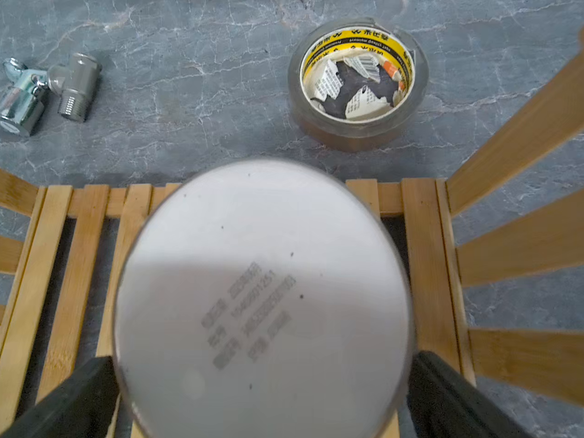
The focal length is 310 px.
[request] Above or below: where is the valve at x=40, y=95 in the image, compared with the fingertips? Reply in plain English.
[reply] The valve at x=40, y=95 appears above the fingertips in the image.
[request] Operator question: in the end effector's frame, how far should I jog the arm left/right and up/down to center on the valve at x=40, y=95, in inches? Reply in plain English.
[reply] You'd move 7.8 inches left and 1.8 inches up.
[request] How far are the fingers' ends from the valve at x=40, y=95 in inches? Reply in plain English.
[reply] 11.9 inches in a straight line.
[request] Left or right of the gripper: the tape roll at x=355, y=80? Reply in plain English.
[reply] I'd say right.
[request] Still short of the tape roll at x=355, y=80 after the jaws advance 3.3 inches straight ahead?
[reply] yes
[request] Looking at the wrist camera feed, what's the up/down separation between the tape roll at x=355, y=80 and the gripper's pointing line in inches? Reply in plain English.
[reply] Shift 2.4 inches up to line up.
